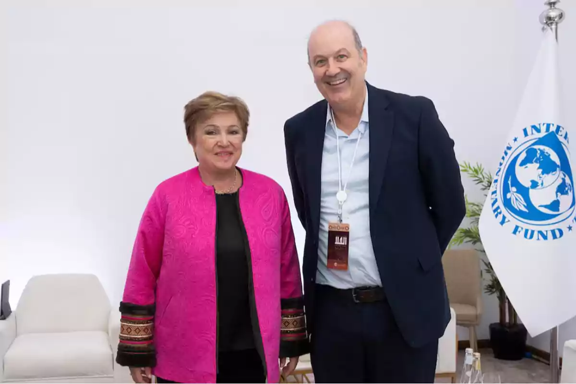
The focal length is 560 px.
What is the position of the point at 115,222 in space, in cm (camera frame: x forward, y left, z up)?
(443, 137, -24)

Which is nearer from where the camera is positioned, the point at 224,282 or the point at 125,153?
the point at 224,282

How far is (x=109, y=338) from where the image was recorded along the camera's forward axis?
371cm

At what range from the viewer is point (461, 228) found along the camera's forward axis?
4.95 m

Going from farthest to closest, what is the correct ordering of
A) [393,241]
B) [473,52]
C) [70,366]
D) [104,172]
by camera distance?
[473,52], [104,172], [70,366], [393,241]

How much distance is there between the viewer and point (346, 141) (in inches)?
69.1

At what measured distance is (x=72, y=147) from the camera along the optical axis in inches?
171

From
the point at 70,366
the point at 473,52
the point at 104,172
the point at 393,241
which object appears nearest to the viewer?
the point at 393,241

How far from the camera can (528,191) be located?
3549 mm

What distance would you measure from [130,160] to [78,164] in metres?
0.39

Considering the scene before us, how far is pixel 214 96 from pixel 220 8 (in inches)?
119

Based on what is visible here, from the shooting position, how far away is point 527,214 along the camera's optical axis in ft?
11.8

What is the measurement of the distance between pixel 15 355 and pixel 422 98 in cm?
293

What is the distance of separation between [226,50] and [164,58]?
1.67 ft

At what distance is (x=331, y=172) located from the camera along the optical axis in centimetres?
174

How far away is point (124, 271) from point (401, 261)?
327cm

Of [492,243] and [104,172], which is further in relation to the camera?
[104,172]

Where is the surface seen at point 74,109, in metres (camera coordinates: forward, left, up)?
(4.35, 1.67, 0.65)

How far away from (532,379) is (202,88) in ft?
11.3

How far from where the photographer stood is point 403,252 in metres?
1.67

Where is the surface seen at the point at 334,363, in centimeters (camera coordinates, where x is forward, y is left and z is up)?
(173, -14, -53)

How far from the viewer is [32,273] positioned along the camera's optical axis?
431cm
